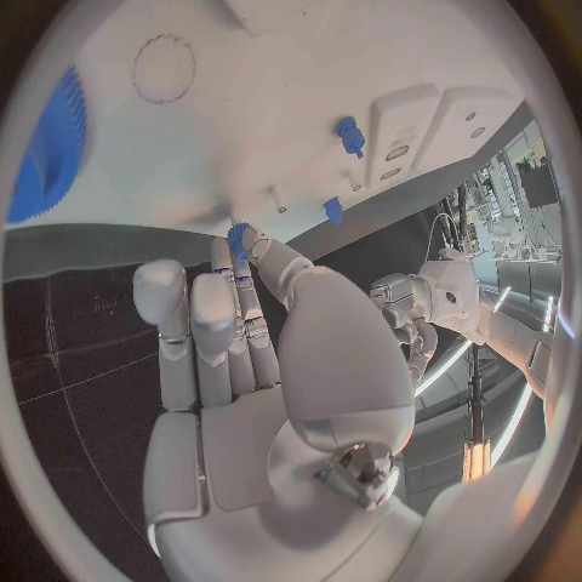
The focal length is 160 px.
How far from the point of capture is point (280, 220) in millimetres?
195

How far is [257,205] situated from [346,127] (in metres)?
0.093

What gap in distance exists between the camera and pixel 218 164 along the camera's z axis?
3.23 inches

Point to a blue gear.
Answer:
(51,144)

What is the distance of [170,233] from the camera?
4.77 inches

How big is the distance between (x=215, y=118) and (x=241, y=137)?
19mm

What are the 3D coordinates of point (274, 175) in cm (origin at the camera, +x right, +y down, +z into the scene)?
(-0.8, -7.1, 11.4)

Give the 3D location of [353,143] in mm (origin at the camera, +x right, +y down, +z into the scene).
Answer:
(43, -74, 82)

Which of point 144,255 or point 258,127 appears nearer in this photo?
point 258,127

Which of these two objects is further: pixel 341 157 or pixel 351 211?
pixel 351 211

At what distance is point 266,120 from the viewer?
0.067m

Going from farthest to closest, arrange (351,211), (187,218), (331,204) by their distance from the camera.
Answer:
(351,211) → (331,204) → (187,218)

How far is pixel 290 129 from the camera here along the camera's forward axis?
7.7 cm

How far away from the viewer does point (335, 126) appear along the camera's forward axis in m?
0.083

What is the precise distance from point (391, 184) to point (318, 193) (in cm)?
12.5

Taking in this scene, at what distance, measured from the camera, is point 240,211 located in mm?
141

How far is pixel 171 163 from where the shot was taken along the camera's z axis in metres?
0.064
